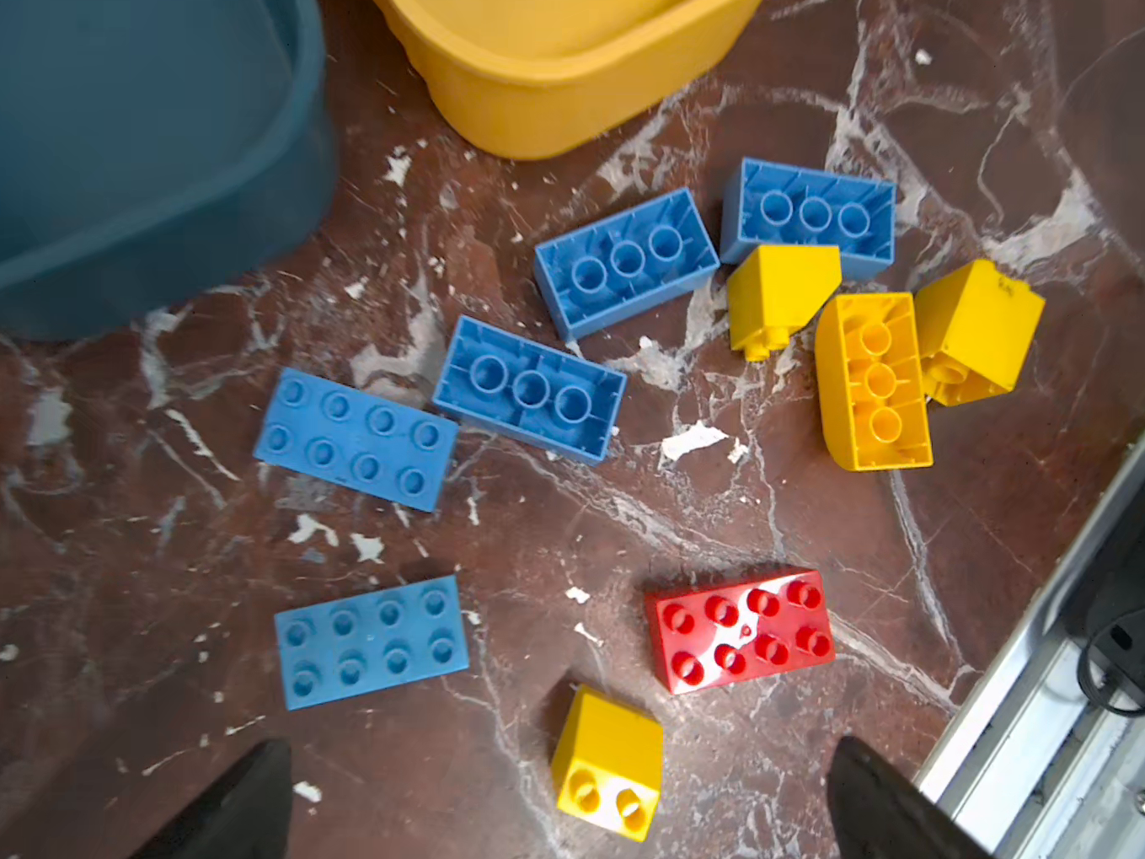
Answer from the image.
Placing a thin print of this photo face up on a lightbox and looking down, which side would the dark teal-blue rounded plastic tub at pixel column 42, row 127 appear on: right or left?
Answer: left
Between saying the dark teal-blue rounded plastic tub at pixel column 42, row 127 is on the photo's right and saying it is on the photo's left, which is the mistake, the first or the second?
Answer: the first
